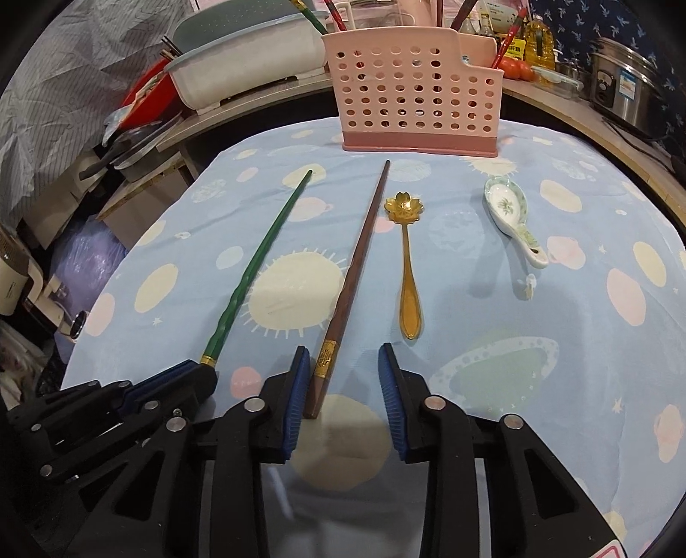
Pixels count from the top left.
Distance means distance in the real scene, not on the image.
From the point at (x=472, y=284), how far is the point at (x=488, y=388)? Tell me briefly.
Best guess: 6.2 cm.
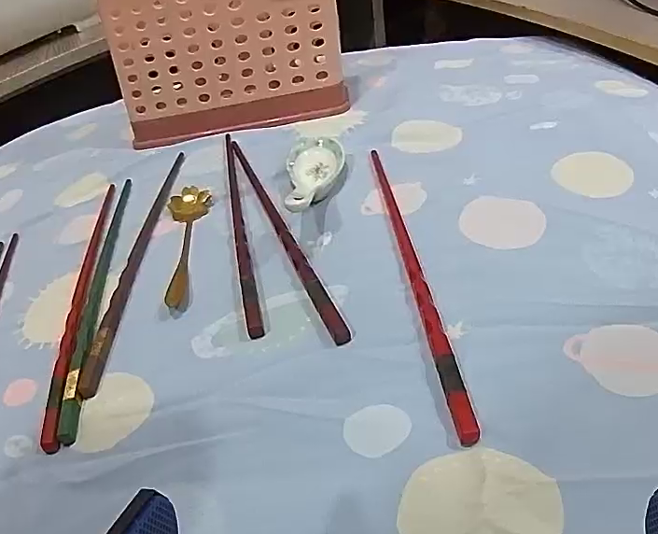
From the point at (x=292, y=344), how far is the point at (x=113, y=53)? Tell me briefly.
Best guess: 31.6 cm.
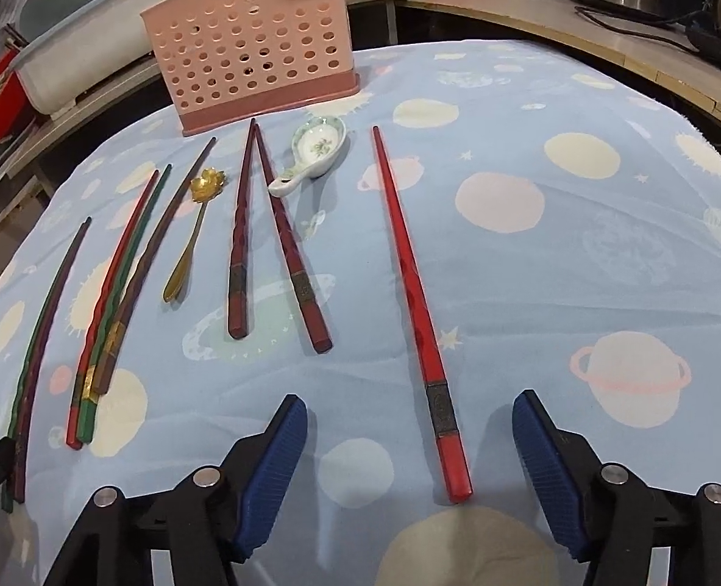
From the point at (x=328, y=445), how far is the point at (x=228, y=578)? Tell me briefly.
Best guess: 7.3 cm.
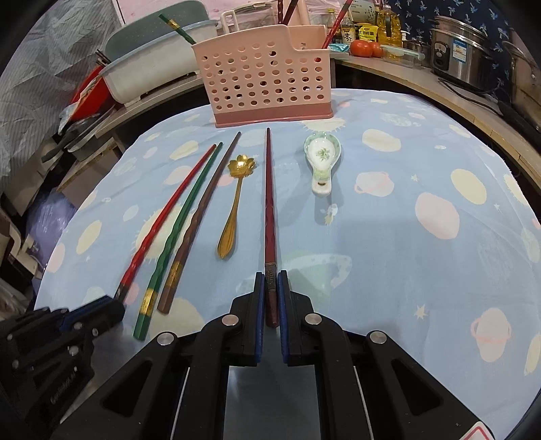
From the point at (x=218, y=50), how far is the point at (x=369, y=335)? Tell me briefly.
Best guess: 32.5 cm.
